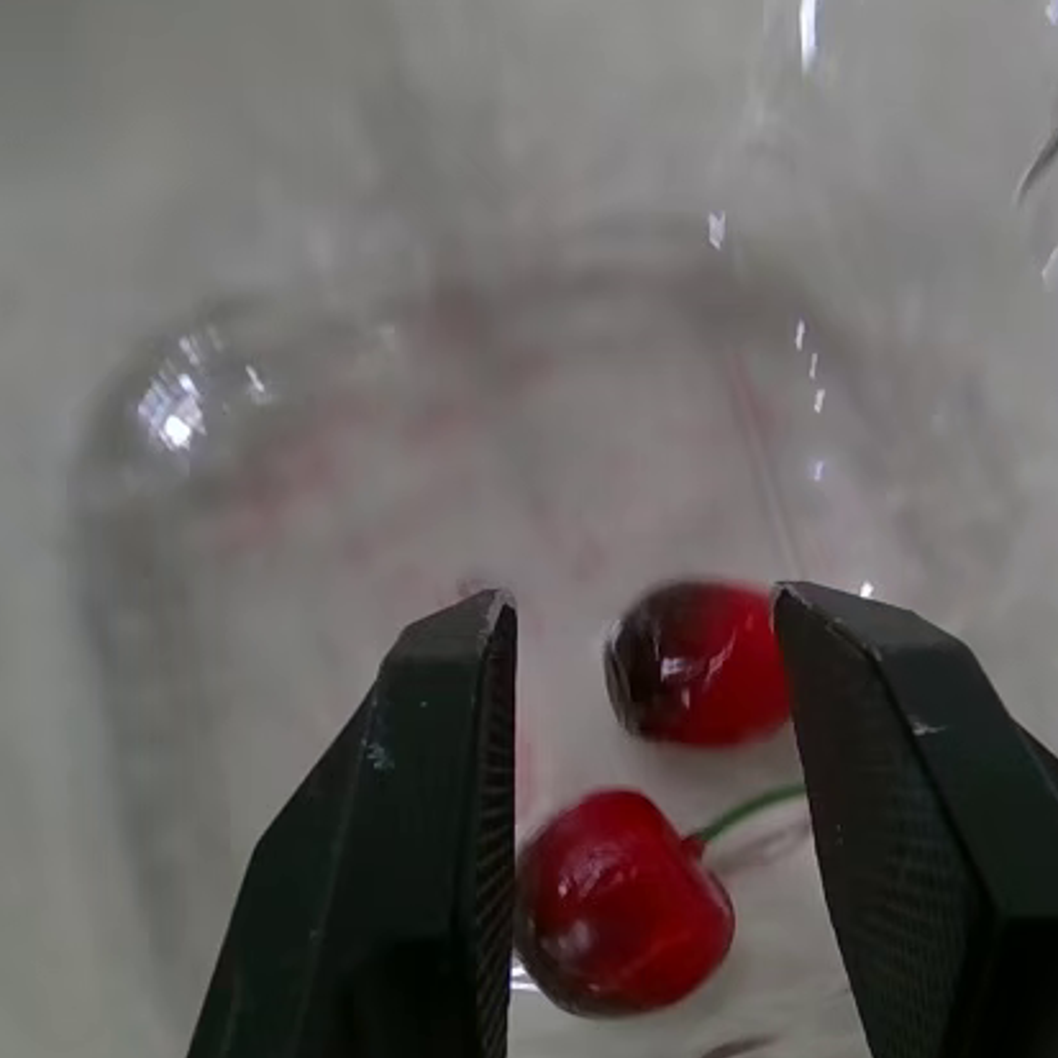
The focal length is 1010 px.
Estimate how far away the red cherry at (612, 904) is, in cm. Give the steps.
Physical size ≈ 3.0 cm
Edges: (556, 816), (674, 1002)
Size in the image = √((674 − 556)² + (1002 − 816)²) = 220 px
Distance from the camera = focal length × physical size / size in the image = 1010 × 3.0 / 220 = 13.8 cm
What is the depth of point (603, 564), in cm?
17.7
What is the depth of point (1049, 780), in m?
0.07
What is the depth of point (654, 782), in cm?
16.9
